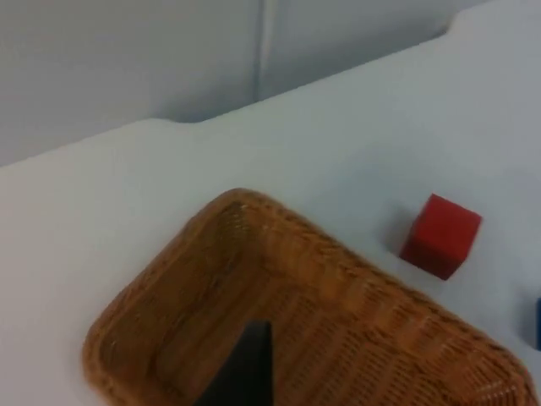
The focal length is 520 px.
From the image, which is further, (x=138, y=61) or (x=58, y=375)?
(x=138, y=61)

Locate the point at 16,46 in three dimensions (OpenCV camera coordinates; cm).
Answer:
(-20.7, -13.3, 42.0)

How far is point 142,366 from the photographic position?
40.8 cm

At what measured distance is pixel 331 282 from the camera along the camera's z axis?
0.44m

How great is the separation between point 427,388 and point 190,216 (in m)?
0.26

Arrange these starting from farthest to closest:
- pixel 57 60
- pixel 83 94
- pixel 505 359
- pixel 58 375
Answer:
pixel 83 94, pixel 57 60, pixel 58 375, pixel 505 359

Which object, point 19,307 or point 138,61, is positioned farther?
point 138,61

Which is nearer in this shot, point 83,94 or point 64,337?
point 64,337

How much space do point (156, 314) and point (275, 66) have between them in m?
0.32

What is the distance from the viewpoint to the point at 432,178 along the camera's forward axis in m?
0.54

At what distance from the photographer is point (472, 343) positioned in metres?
0.39

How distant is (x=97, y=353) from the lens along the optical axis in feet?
1.21

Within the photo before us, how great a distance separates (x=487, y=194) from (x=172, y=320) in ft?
1.11

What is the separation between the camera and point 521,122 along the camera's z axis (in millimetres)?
592

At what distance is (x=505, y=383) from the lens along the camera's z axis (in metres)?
0.38

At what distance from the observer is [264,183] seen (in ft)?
1.73

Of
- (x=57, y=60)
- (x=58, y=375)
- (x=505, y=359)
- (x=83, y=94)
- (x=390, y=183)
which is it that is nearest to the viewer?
(x=505, y=359)

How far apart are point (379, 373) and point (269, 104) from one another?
1.016 ft

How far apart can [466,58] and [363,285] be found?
36.9cm

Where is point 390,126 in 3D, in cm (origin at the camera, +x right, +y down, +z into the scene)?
(13.0, -9.5, 57.6)

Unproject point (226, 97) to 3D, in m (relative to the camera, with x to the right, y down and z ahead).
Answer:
(-0.055, -0.132, 0.596)

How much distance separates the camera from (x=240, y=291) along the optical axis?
1.491 feet

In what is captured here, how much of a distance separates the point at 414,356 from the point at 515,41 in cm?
45.0
